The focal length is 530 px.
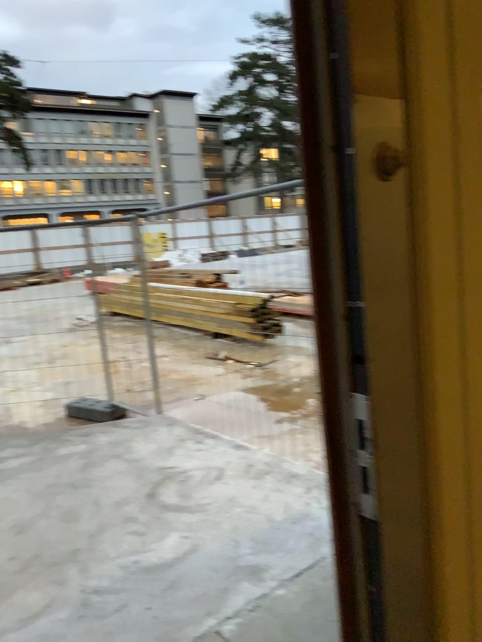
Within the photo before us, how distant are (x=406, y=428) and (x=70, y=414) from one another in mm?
4104

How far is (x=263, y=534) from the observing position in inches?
97.2

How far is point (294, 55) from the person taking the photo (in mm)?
840

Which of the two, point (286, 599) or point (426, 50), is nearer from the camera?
point (426, 50)

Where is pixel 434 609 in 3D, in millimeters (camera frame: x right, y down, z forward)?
(418, 636, 1146)

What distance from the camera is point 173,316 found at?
163 inches

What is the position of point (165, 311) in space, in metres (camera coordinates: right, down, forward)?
(-0.58, -0.02, 4.18)

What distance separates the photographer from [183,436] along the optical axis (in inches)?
156

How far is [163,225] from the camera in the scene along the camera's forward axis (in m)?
4.02

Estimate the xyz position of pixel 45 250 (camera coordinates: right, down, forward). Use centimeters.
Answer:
(-158, -51, 433)

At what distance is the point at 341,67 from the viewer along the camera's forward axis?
819 millimetres

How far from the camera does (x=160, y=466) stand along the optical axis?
3.41 metres

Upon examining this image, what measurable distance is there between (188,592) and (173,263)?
2393 mm

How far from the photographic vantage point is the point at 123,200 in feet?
13.4

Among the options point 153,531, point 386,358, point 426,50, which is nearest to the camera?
point 386,358

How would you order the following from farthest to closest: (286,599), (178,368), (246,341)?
(178,368) > (246,341) > (286,599)

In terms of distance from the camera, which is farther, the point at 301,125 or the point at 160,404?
the point at 160,404

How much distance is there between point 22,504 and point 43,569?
2.57 ft

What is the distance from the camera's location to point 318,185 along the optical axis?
86 cm

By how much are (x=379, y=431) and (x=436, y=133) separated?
1.77ft

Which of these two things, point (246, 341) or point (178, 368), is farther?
point (178, 368)

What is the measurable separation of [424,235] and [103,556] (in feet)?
7.11

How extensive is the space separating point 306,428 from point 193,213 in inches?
65.5
